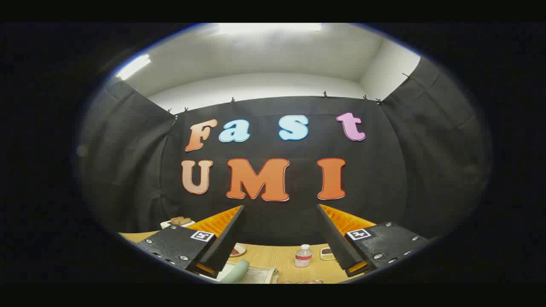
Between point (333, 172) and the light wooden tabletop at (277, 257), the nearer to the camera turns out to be the light wooden tabletop at (277, 257).
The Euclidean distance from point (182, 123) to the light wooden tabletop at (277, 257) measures 132 cm.
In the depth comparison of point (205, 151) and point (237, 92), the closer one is point (205, 151).
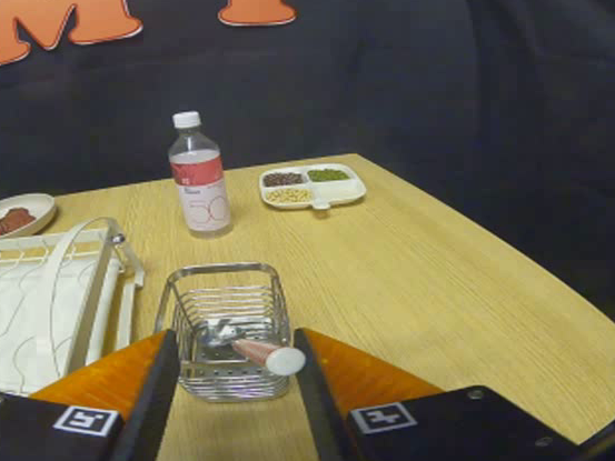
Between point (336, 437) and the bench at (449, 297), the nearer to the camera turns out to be point (336, 437).
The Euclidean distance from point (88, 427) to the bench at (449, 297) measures 33 cm.
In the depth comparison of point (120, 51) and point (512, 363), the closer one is point (512, 363).
